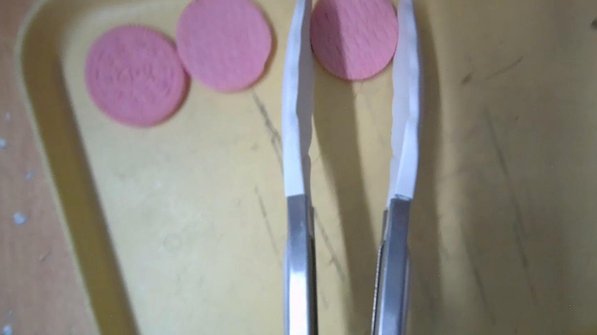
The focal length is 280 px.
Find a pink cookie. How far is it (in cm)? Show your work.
Pixel: (223, 34)
Endpoints: (177, 24), (268, 56)
Size in pixels = sqrt((268 - 177)^2 + (56 - 24)^2) = 96 px
Actual size ≈ 4.3 cm
Depth = focal length * actual size / size in pixels = 280 * 4.3 / 96 = 12.5 cm
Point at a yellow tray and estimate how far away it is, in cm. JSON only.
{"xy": [564, 241], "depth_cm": 15.1}
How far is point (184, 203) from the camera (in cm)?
13.1
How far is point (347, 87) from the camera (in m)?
0.14
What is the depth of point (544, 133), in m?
0.15
